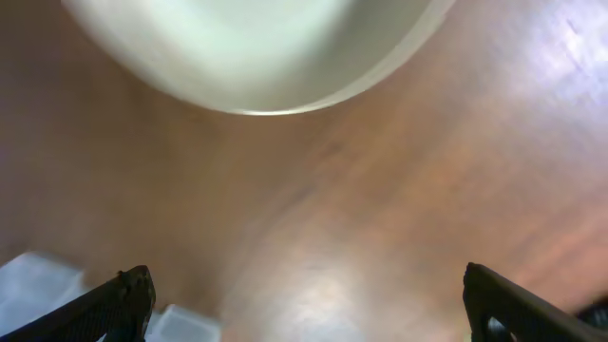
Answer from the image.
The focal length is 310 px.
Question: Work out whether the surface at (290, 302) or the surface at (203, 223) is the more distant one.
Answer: The more distant is the surface at (290, 302).

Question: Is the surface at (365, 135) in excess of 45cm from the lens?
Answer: No

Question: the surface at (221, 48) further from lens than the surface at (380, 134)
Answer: No

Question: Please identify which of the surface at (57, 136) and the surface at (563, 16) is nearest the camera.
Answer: The surface at (563, 16) is in front.

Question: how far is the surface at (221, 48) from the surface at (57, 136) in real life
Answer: 16.8cm

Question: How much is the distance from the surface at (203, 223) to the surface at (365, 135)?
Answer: About 16.9cm apart.

